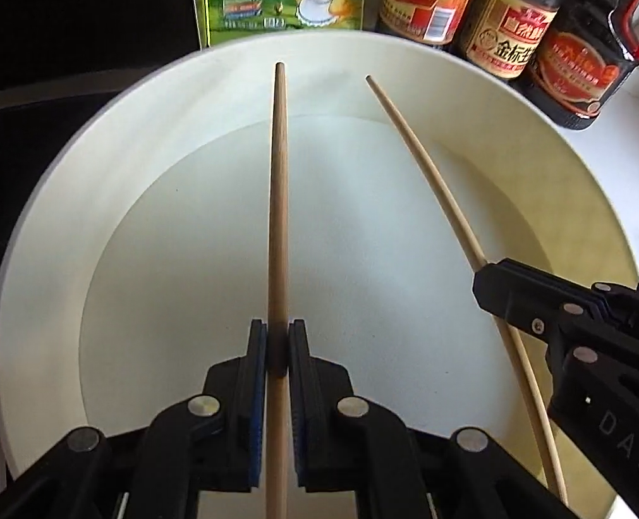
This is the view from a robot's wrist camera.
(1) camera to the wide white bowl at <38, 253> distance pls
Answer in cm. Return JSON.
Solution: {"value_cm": 12.6}
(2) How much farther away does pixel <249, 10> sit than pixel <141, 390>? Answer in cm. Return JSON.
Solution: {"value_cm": 9.0}
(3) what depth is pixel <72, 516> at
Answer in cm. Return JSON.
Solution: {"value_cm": 4.4}
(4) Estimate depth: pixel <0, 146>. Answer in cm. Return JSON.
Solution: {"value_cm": 21.4}
